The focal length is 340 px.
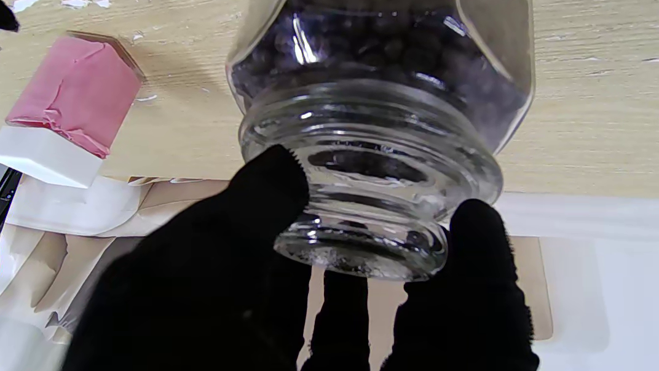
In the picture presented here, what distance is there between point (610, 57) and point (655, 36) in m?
0.02

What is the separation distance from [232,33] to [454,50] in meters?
0.23

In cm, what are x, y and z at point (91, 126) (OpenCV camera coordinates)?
(-20.9, -5.2, 29.8)

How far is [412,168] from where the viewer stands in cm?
9.6

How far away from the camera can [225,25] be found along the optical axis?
0.881 ft

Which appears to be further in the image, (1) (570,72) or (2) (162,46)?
(2) (162,46)

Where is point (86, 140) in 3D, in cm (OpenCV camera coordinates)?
(-21.1, -3.9, 29.5)

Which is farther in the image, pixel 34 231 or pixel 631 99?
pixel 34 231

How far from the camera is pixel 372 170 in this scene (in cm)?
9.6

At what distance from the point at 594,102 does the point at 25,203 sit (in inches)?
40.47

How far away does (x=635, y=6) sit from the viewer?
0.19 meters

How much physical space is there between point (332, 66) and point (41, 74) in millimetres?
322

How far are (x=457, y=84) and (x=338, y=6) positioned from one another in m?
0.04

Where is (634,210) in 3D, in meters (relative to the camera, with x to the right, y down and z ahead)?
(0.337, 0.027, 0.359)

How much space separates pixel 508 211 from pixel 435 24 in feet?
1.23

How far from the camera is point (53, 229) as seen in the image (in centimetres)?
77.4

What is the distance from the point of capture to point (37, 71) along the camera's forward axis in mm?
296

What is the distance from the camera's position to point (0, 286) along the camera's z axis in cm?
72.5

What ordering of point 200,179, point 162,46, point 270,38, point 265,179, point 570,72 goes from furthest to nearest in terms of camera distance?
point 200,179 → point 162,46 → point 570,72 → point 270,38 → point 265,179

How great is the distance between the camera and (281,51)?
0.10 metres

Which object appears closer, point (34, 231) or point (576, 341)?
point (576, 341)

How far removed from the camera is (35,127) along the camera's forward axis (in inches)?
10.73

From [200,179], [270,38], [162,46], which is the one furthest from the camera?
[200,179]
